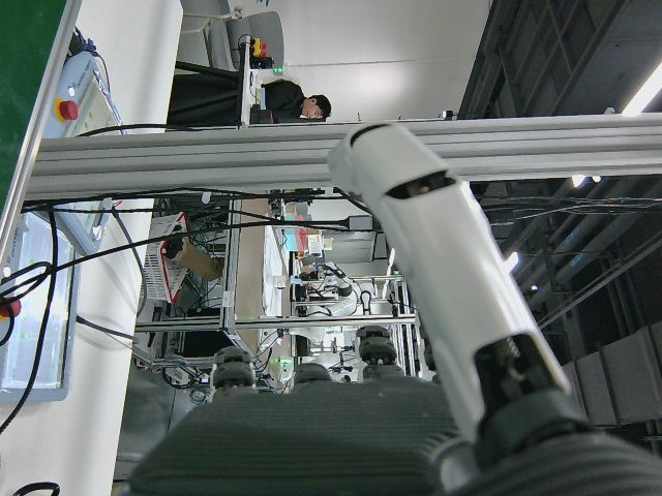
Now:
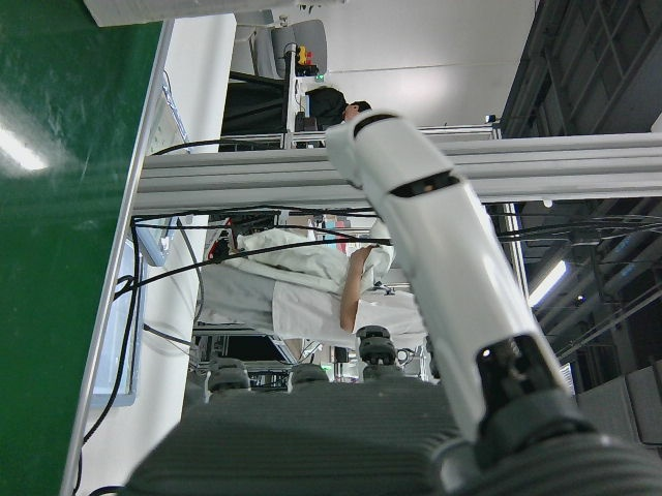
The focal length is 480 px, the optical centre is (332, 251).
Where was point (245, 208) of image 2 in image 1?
[163, 189]
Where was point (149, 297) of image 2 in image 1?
[82, 288]
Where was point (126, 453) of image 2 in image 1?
[60, 449]
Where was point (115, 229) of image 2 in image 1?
[3, 205]
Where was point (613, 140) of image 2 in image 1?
[525, 121]
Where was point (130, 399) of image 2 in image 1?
[62, 394]
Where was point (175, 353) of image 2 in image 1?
[115, 347]
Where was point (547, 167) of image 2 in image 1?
[462, 148]
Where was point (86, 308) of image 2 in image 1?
out of view
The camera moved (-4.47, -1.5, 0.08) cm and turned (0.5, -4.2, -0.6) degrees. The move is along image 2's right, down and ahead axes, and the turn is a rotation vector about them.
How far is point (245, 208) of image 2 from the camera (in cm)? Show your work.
Match in image 1: (163, 189)
Lens distortion: small
Corrected for the turn = (163, 189) rotated by (-0.5, 4.2, 0.6) degrees = (202, 193)
Shift in x = 202 - 245 = -43 px
Pixels from centre = 202 - 332 = -130 px
Depth = (focal length · move right - pixels from centre · move ahead) / shift = (480 · (-4.47) - (-130) · 0.08) / (-43) = (-2145.6 - (-10.4)) / (-43) = -2135.2 / (-43) = 49.7 cm
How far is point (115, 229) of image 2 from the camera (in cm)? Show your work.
Match in image 1: (3, 205)
Lens distortion: small
Corrected for the turn = (3, 205) rotated by (-0.5, 4.2, 0.6) degrees = (53, 208)
Shift in x = 53 - 115 = -62 px
Pixels from centre = 53 - 332 = -279 px
Depth = (focal length · move right - pixels from centre · move ahead) / shift = (480 · (-4.47) - (-279) · 0.08) / (-62) = (-2145.6 - (-22.32)) / (-62) = -2123.28 / (-62) = 34.2 cm
